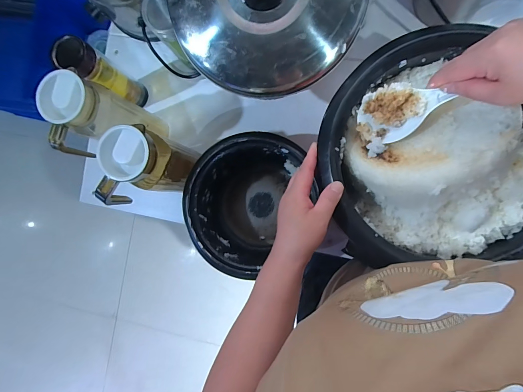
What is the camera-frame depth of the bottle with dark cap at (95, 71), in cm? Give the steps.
Opposite edges: (52, 48), (148, 92)
Actual size across the line of sight ≈ 20.0 cm
Apparent size = √((148 - 52)² + (92 - 48)²) = 106 px
Focal length ≈ 290 px
Distance from the camera = focal length · actual size / apparent size = 290 · 20.0 / 106 = 54.7 cm
